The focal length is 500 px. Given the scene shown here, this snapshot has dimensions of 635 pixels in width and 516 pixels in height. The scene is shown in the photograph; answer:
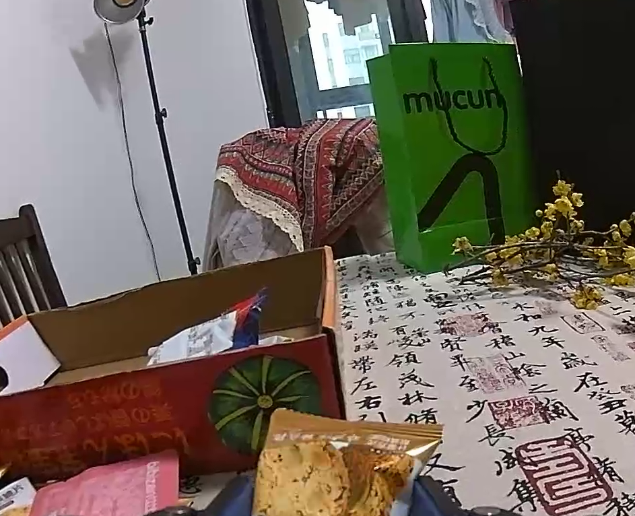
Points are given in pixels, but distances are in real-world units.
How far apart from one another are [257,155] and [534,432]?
1.136 meters

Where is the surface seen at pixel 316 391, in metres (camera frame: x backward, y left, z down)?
(-0.239, 0.001, 0.065)

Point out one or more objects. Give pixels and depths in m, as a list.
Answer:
- box (116,403): 0.240 m

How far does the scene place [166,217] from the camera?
1.855 metres

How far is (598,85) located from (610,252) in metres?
0.207

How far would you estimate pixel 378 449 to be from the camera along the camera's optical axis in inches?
5.41

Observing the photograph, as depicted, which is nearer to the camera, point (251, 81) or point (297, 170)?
point (297, 170)

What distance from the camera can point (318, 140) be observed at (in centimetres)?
117.9

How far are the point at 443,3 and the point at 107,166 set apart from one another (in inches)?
73.63

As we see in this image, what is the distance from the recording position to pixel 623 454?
0.652ft

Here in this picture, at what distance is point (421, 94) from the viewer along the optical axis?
53.9cm

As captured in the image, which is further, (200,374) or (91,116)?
(91,116)

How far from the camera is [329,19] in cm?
216.1

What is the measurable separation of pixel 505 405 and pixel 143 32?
1832mm

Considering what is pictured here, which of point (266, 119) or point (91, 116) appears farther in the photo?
point (266, 119)

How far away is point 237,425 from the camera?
24.3 centimetres

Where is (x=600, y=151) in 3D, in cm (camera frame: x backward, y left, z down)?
(-49.6, -31.4, -13.7)

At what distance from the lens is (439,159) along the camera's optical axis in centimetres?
55.7
